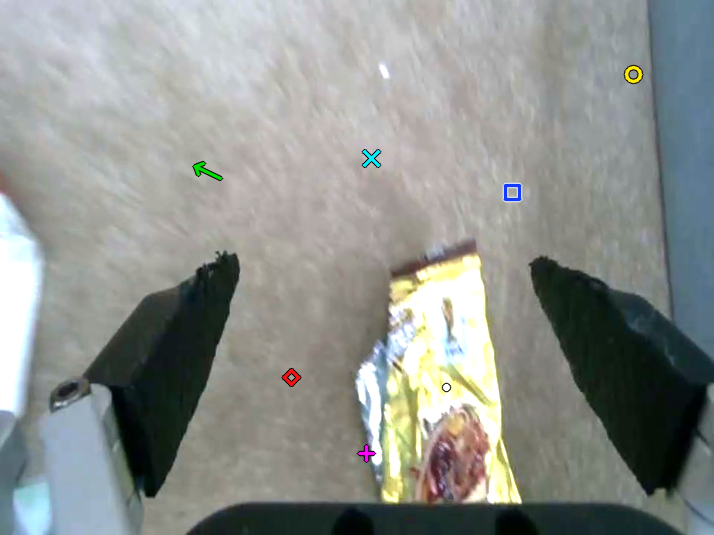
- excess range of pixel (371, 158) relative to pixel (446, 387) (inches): 2
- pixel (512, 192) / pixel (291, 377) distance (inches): 7
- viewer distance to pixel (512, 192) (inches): 10
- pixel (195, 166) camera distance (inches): 8
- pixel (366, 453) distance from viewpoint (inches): 7
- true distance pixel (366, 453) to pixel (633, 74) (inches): 14
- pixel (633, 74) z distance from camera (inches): 13
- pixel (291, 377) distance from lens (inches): 7
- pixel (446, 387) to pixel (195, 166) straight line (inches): 6
